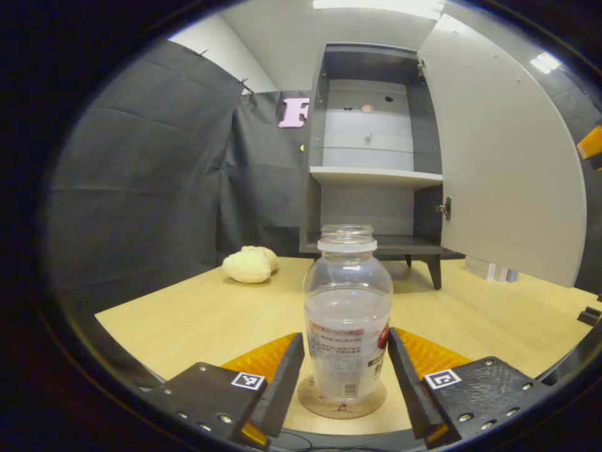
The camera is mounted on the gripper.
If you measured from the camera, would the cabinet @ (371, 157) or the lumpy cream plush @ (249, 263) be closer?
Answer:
The lumpy cream plush.
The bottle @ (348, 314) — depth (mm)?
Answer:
106 mm.
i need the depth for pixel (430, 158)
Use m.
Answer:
0.507 m.
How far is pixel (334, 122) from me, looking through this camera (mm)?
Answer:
734 mm.
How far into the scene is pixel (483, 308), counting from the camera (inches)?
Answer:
11.7 in.
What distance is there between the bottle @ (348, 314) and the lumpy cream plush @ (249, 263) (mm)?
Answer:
500 mm.
